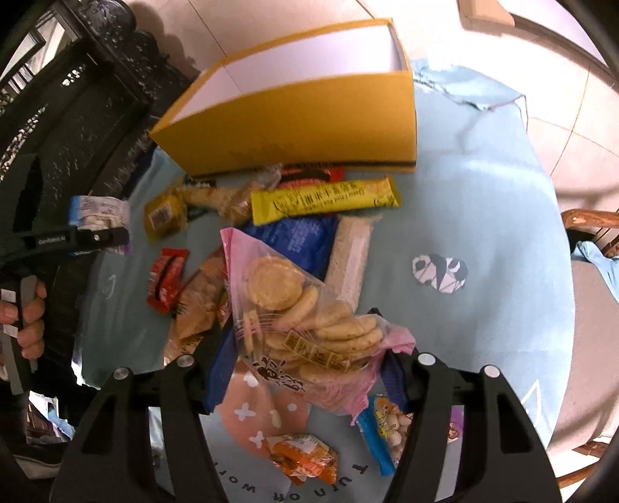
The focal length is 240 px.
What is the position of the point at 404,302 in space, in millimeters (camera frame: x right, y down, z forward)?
(79, 40, 180)

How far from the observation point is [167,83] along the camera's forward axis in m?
0.359

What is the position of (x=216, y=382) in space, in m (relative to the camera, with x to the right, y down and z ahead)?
(-0.032, 0.045, 0.071)

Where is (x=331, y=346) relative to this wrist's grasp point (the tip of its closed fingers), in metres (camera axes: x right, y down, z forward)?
(0.008, -0.001, -0.044)

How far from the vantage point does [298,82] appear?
0.156m

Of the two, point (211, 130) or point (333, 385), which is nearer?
point (333, 385)

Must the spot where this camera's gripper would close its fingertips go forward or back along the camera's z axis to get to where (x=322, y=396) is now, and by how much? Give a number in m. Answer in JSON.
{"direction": "back", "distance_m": 0.034}

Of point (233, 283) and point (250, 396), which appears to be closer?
point (233, 283)

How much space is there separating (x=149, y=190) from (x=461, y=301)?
54.9 centimetres

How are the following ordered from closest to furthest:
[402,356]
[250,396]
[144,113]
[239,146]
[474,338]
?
1. [402,356]
2. [474,338]
3. [250,396]
4. [239,146]
5. [144,113]

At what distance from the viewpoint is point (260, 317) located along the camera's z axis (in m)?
0.091

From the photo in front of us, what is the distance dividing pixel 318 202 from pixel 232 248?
0.408 feet

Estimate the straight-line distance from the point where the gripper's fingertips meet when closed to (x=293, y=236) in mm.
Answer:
93

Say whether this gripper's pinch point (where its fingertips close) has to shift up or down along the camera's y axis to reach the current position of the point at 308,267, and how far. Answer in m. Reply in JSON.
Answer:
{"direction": "up", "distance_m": 0.025}

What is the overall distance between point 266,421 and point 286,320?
6.00 inches

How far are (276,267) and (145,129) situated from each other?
0.566m

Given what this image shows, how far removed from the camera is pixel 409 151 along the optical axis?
0.200m

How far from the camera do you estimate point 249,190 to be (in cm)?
23.0

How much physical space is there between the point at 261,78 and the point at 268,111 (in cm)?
26.4

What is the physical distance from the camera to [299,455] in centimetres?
12.3

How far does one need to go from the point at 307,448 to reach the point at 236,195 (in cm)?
24.1

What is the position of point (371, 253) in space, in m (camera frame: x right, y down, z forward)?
(0.057, 0.000, 0.205)

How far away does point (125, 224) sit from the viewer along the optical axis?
0.656 ft

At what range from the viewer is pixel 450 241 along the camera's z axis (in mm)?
183

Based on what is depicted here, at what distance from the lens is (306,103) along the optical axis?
6.88 inches

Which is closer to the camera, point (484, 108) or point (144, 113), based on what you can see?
point (484, 108)

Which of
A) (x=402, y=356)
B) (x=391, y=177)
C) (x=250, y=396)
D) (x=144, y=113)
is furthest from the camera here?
(x=144, y=113)
